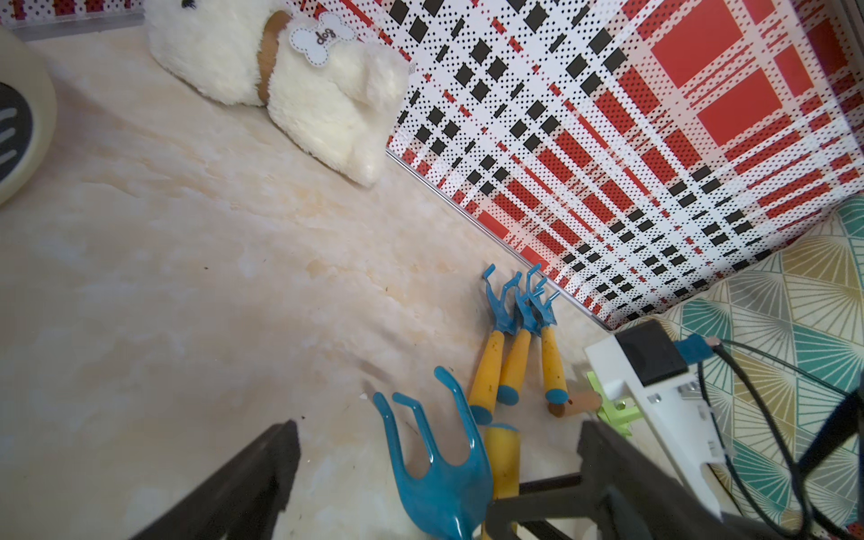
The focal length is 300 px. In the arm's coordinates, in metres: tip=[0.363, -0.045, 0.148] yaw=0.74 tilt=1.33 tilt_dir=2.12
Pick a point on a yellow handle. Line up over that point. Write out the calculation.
Yellow handle: at (511, 381)
Spot straight below the gripper: (289, 508)
Offset right in the picture ≈ 0.184 m
Offset up in the picture ≈ 0.116 m
Picture right, in the arm's axes = (cos(yaw), sin(yaw)) = (cos(0.74), sin(0.74)) = (0.738, 0.674)
Picture up, in the arm's axes = (-sin(yaw), cos(yaw)) = (-0.674, 0.738)
Move = offset right × picture right + offset up × picture up = 0.184 × (0.738, 0.674) + 0.116 × (-0.674, 0.738) = (0.058, 0.210) m
New position = tip + move = (0.363, -0.045) + (0.058, 0.210) = (0.421, 0.165) m
Distance to move = √(0.058² + 0.210²) = 0.218 m
Lined up before moving (within 0.02 m)? 0.218 ≥ 0.02, so no
